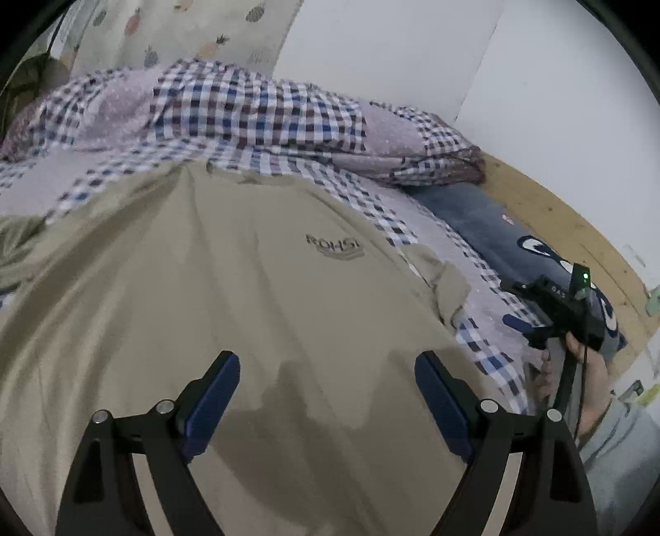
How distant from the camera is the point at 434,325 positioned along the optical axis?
0.844 feet

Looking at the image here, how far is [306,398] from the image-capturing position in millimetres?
156

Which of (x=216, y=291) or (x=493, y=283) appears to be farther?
(x=493, y=283)

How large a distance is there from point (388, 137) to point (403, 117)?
0.198 metres

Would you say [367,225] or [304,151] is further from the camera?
[304,151]

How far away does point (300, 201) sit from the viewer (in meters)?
0.427

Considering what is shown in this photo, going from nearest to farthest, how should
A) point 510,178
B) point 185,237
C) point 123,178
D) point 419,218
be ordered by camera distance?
1. point 185,237
2. point 123,178
3. point 419,218
4. point 510,178

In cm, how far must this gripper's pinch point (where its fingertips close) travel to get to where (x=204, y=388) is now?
6.8

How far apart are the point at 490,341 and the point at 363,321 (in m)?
0.273

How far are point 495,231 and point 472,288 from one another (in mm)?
370

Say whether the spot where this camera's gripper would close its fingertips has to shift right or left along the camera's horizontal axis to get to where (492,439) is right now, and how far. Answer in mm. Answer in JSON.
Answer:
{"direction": "right", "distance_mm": 48}

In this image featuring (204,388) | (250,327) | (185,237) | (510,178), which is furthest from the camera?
(510,178)

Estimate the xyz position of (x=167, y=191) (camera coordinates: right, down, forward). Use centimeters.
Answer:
(-23.8, -14.1, 31.0)

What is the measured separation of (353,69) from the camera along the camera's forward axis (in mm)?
862

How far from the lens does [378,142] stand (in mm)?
709

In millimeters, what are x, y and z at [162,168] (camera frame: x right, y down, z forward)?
(-296, -213, 357)

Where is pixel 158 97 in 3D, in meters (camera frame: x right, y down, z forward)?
(-0.423, -0.476, 0.401)

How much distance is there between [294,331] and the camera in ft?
0.674

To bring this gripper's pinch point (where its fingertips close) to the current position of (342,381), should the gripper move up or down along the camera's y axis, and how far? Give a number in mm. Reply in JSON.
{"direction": "down", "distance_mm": 36}

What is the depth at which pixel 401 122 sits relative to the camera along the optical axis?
742 millimetres

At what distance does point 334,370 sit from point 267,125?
66.3cm

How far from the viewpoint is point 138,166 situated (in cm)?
33.9

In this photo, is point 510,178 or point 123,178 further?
point 510,178

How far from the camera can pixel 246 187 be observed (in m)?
0.410

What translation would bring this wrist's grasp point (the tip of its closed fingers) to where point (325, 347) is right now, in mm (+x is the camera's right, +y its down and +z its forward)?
(0, 15, 69)

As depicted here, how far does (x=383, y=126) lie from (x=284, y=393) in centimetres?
83.7

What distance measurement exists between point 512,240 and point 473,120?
942 millimetres
